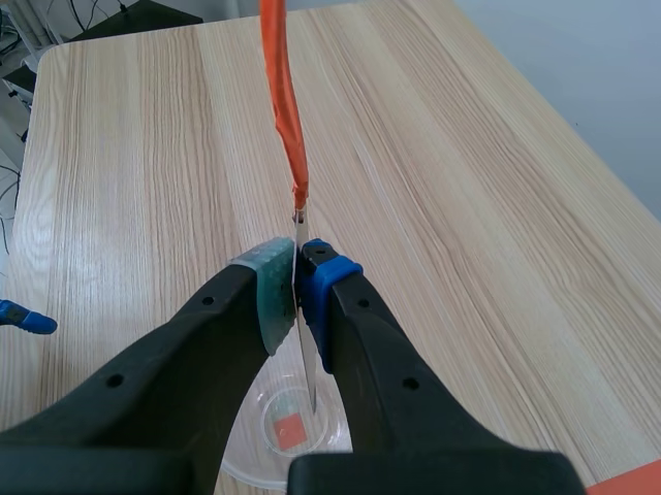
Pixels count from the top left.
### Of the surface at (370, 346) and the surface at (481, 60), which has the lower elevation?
surface at (481, 60)

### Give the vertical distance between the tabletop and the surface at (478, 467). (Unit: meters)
0.266

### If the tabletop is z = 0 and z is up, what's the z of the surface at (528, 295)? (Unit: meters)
0.000

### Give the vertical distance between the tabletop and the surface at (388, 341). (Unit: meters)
0.243

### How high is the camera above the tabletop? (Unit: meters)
0.317

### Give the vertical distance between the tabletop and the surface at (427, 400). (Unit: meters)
0.251

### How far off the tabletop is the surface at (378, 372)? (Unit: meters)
0.248

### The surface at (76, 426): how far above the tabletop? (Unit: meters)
0.256

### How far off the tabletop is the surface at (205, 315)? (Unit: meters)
0.239

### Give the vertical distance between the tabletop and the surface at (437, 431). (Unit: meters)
0.254

